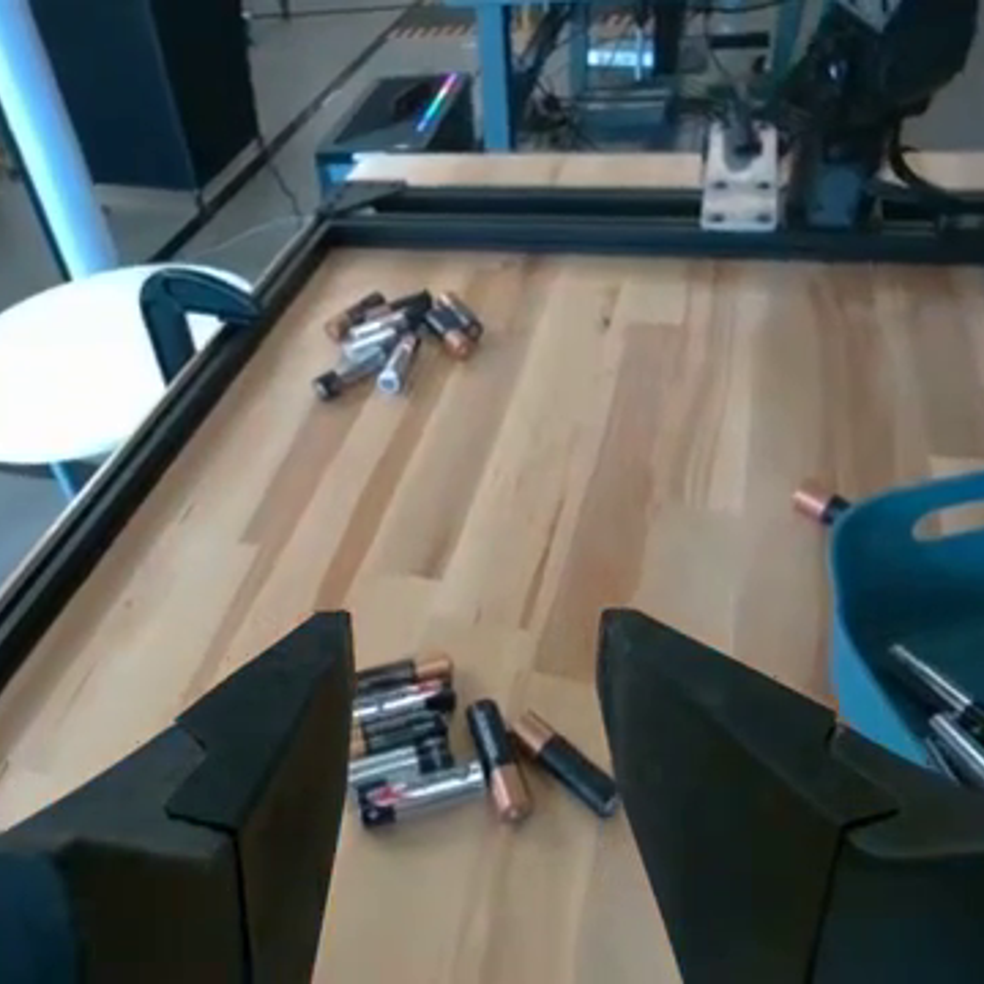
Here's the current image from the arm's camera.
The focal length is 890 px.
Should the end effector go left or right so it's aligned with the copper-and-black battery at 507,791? Pretty sure it's right.
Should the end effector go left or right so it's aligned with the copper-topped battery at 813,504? Pretty sure it's right.
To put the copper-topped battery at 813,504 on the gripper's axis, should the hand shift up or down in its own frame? For pointing at the copper-topped battery at 813,504, the required vertical shift in the gripper frame is down.
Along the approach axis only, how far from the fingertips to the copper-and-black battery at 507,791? 178 mm.
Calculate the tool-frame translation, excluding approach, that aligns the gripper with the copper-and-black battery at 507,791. Move the gripper 26 mm right and 161 mm down.
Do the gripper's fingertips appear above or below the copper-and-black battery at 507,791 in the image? The gripper's fingertips appear above the copper-and-black battery at 507,791 in the image.
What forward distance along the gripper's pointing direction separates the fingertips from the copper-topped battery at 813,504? 308 mm.
